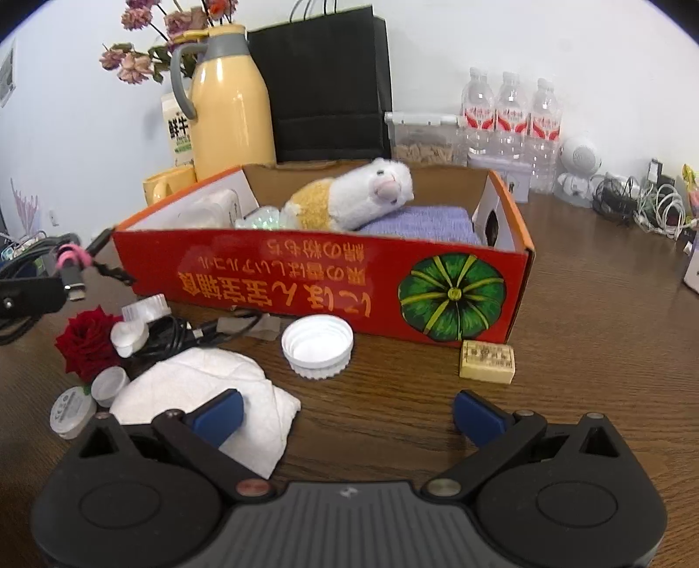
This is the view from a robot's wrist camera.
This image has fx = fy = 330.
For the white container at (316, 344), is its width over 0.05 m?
No
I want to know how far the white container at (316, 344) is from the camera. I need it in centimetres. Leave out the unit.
18.0
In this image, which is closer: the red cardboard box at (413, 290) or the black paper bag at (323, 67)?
red cardboard box
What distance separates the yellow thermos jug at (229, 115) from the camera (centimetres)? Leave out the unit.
38.5
